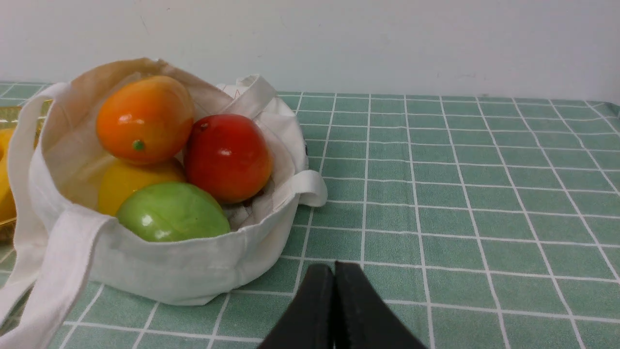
Prompt: How wide should I open the fingers to get around the orange-yellow oval fruit located at (145, 119)? Use a full sentence.
Response: For the orange-yellow oval fruit located at (145, 119), the width is 7.5 centimetres.

Prompt: How far off is the white cloth bag located at (193, 263) from the orange-yellow oval fruit located at (145, 119)? Use a full sentence.
Response: The orange-yellow oval fruit located at (145, 119) and the white cloth bag are 10.5 centimetres apart.

Prompt: The round red fruit located at (228, 157) — how wide is it in reality? Use a full sentence.
Response: A gripper closing on the round red fruit located at (228, 157) needs an opening of about 7.4 centimetres.

